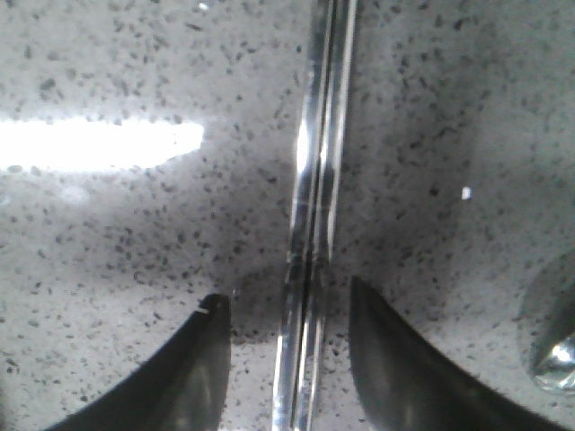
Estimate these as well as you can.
The spot at pixel (83, 213) is how far from the spot at pixel (41, 325)?
[A] 0.022 meters
[B] 0.038 meters
[C] 0.117 meters
[D] 0.067 meters
Answer: [B] 0.038 meters
If I'm looking through this camera, how far away is the spot at pixel (296, 349)?
[A] 0.068 meters
[B] 0.271 meters
[C] 0.136 meters
[D] 0.541 meters
Answer: [C] 0.136 meters
how far is it the spot at pixel (513, 129) to the spot at pixel (491, 362)
[A] 0.075 meters
[B] 0.152 meters
Answer: [A] 0.075 meters
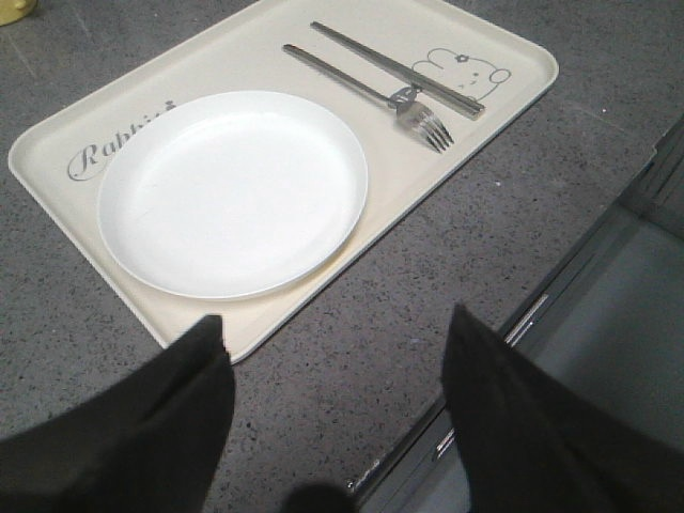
The spot at pixel (620, 165) is how far from the spot at pixel (29, 354)?
[A] 0.885 meters
[B] 0.190 meters
[C] 0.410 meters
Answer: [C] 0.410 meters
If I'm looking through this camera, how far away is the spot at pixel (435, 48)?
[A] 0.462 meters
[B] 0.979 meters
[C] 2.076 meters
[D] 4.399 meters
Answer: [A] 0.462 meters
how far is it the spot at pixel (66, 324) to the spot at pixel (564, 84)
[A] 0.086 meters
[B] 0.407 meters
[C] 0.039 meters
[D] 0.186 meters
Answer: [B] 0.407 meters
